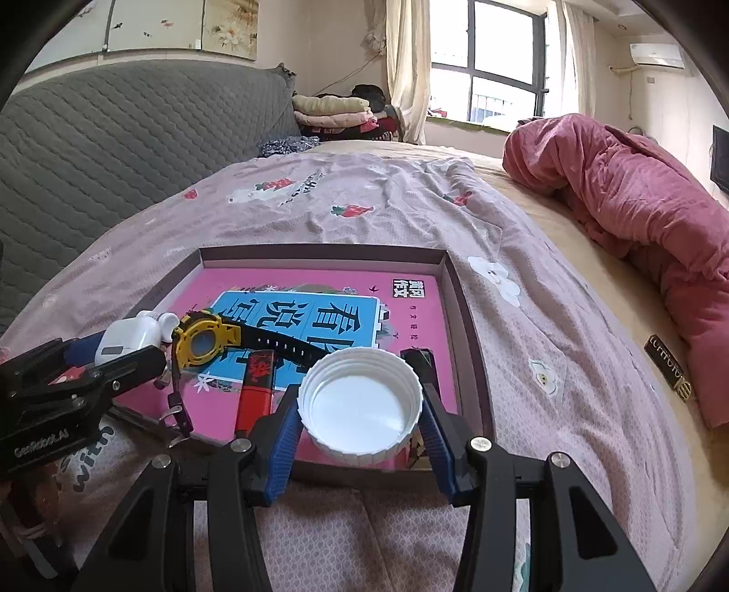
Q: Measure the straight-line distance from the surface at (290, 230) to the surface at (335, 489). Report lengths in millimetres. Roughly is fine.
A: 369 mm
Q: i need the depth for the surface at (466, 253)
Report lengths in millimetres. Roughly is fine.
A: 356 mm
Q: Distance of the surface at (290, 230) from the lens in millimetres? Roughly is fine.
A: 405 mm
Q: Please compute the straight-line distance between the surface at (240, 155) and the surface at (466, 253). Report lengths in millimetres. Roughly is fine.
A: 1157 mm
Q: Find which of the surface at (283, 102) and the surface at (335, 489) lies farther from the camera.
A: The surface at (283, 102)
